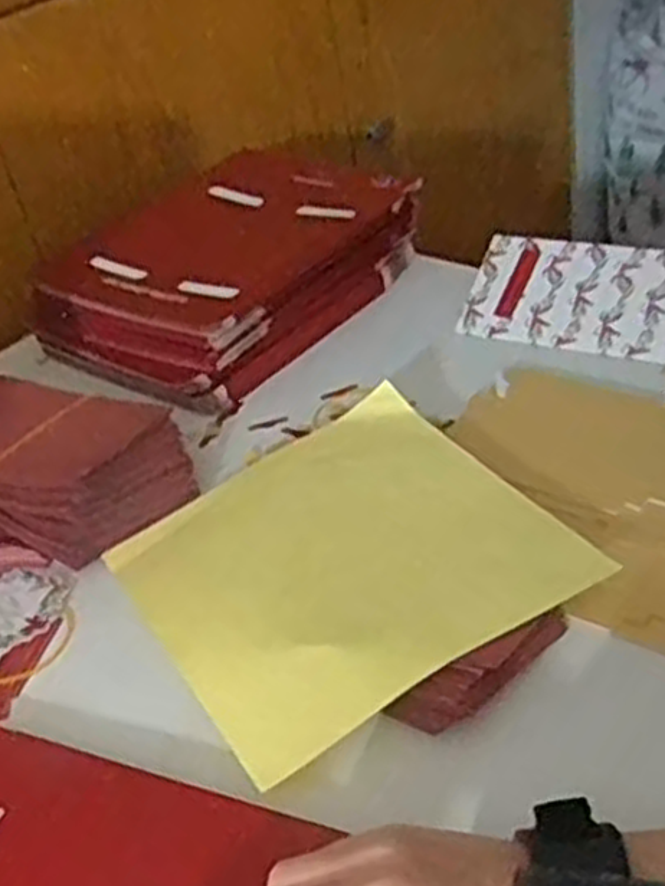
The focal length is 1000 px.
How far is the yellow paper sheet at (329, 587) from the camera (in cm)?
54.8
